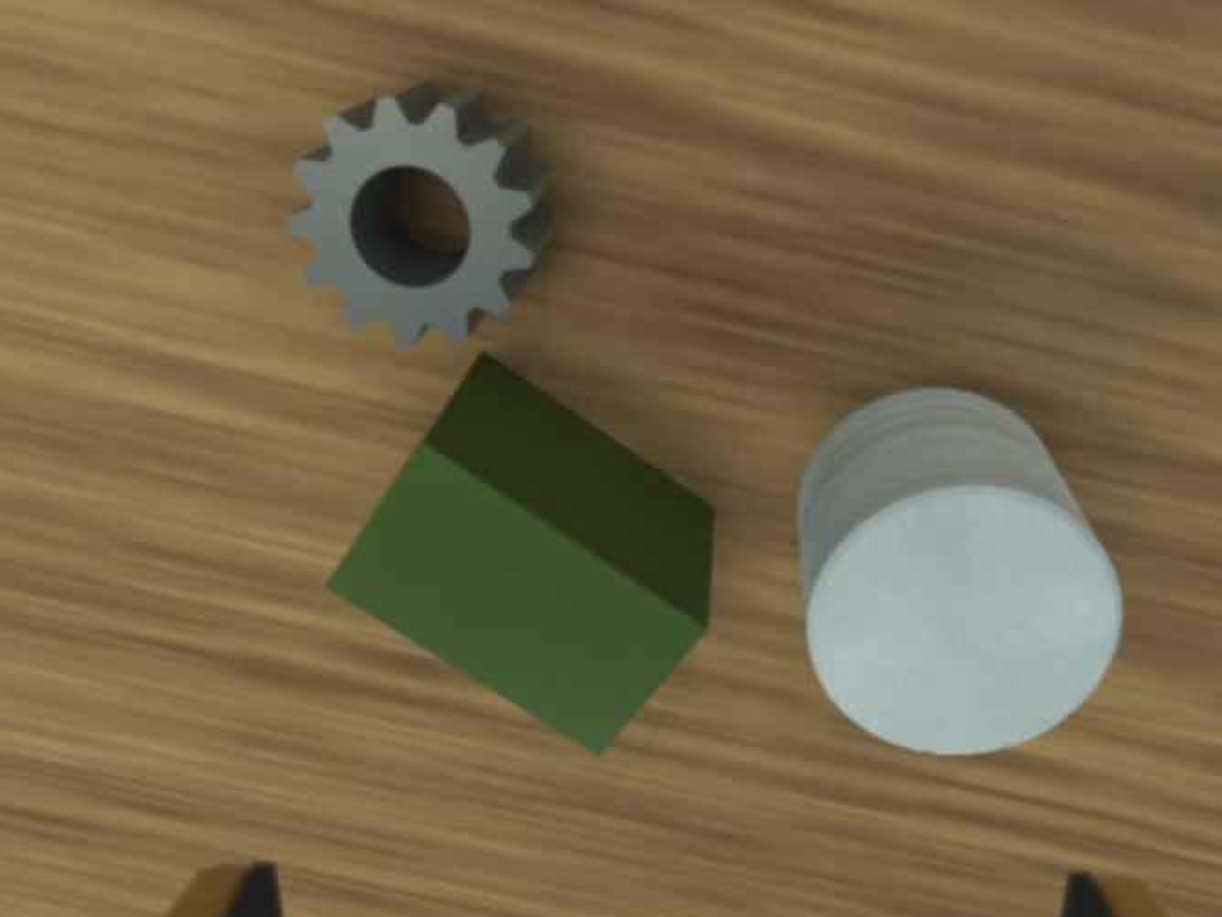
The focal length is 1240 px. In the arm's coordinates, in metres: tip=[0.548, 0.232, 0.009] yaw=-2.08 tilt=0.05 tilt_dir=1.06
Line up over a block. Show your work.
Block: at (536, 557)
Spot straight below the gripper: (710, 396)
Gap right in the picture ≈ -0.022 m
Gap up in the picture ≈ -0.009 m
Picture right, in the arm's axes = (cos(yaw), sin(yaw)) = (cos(-2.08), sin(-2.08)) = (-0.487, -0.873)
Picture up, in the arm's axes = (-sin(yaw), cos(yaw)) = (0.873, -0.487)
Move = gap right * picture right + gap up * picture up = -0.022 * (-0.487, -0.873) + (-0.009) * (0.873, -0.487) = (0.003, 0.024) m
New position = tip + move = (0.548, 0.232) + (0.003, 0.024) = (0.551, 0.256) m
Length of the move = sqrt(0.003^2 + 0.024^2) = 0.024 m
Lined up before moving (within 0.02 m)? 0.024 >= 0.02, so no
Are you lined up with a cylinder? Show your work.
Cylinder: at (950, 575)
Spot straight below the gripper: (710, 396)
Gap right in the picture ≈ 0.032 m
Gap up in the picture ≈ -0.010 m
Picture right, in the arm's axes = (cos(yaw), sin(yaw)) = (cos(-2.08), sin(-2.08)) = (-0.487, -0.873)
Picture up, in the arm's axes = (-sin(yaw), cos(yaw)) = (0.873, -0.487)
Move = gap right * picture right + gap up * picture up = 0.032 * (-0.487, -0.873) + (-0.010) * (0.873, -0.487) = (-0.024, -0.023) m
New position = tip + move = (0.548, 0.232) + (-0.024, -0.023) = (0.524, 0.209) m
Length of the move = sqrt((-0.024)^2 + (-0.023)^2) = 0.033 m
Lined up (within 0.02 m)? 0.033 >= 0.02, so no
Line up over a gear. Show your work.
Gear: at (379, 238)
Spot straight below the gripper: (710, 396)
Gap right in the picture ≈ -0.046 m
Gap up in the picture ≈ 0.026 m
Picture right, in the arm's axes = (cos(yaw), sin(yaw)) = (cos(-2.08), sin(-2.08)) = (-0.487, -0.873)
Picture up, in the arm's axes = (-sin(yaw), cos(yaw)) = (0.873, -0.487)
Move = gap right * picture right + gap up * picture up = -0.046 * (-0.487, -0.873) + 0.026 * (0.873, -0.487) = (0.045, 0.027) m
New position = tip + move = (0.548, 0.232) + (0.045, 0.027) = (0.593, 0.259) m
Length of the move = sqrt(0.045^2 + 0.027^2) = 0.052 m
Lined up before moving (within 0.02 m)? 0.052 >= 0.02, so no
